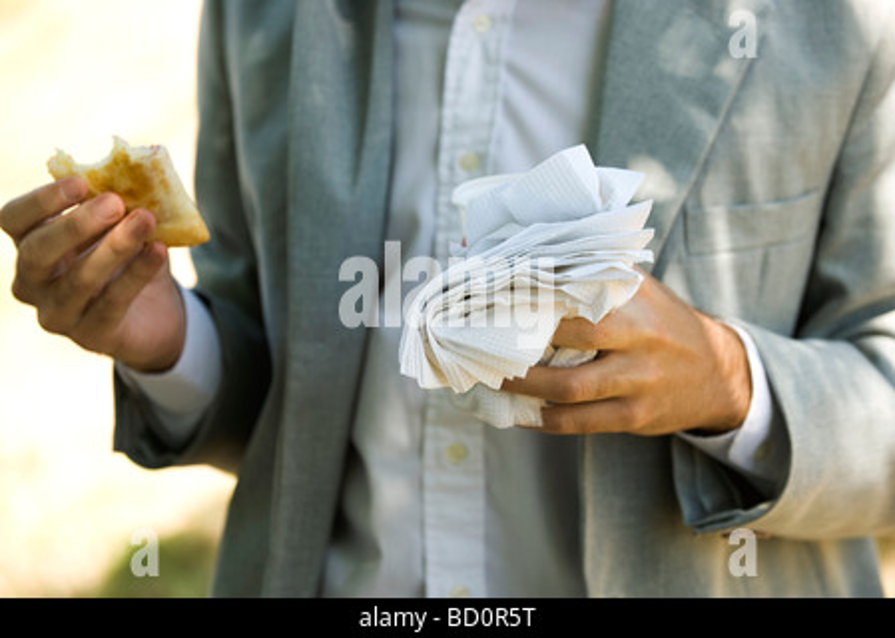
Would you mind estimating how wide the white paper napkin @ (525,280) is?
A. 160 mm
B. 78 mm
A
